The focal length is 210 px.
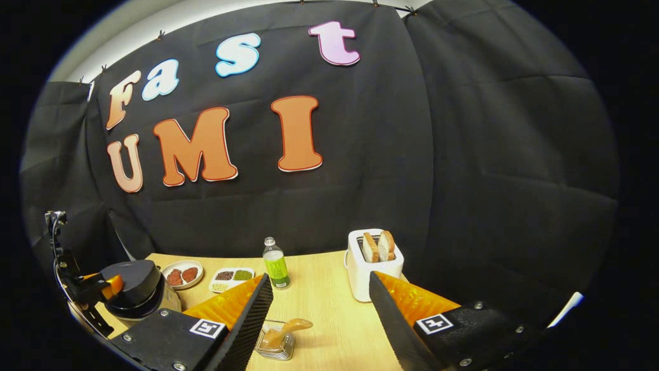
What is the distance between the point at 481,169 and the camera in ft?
1.75

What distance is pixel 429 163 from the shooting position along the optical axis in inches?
29.83

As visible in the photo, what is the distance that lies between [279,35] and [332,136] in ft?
1.75

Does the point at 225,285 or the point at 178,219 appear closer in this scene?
the point at 225,285

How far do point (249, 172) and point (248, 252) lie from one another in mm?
390

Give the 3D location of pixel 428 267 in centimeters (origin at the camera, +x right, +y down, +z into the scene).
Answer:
(46.1, 42.4, 78.2)

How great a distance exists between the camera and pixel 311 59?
0.61 m

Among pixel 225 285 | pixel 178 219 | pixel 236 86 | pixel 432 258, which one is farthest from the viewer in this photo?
pixel 432 258

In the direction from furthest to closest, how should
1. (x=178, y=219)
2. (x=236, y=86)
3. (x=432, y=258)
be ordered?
(x=432, y=258) > (x=178, y=219) > (x=236, y=86)

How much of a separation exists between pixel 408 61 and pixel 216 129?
82.8 cm

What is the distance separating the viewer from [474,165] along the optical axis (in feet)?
1.83

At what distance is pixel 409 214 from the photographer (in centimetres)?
80.4

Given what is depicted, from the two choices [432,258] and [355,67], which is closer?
[355,67]

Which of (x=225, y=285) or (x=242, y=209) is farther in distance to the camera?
(x=242, y=209)

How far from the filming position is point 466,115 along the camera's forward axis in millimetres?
551

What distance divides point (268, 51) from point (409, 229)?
1008 millimetres

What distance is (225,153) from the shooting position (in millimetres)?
651

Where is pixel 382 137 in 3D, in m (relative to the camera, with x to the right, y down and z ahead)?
(0.199, -0.200, 0.716)

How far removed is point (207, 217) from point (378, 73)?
3.083 ft

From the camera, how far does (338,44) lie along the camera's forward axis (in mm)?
609

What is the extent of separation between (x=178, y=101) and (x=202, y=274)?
77.1cm

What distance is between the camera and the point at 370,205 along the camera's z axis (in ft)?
2.55

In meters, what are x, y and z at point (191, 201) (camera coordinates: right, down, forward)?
(-0.555, 0.076, 0.671)
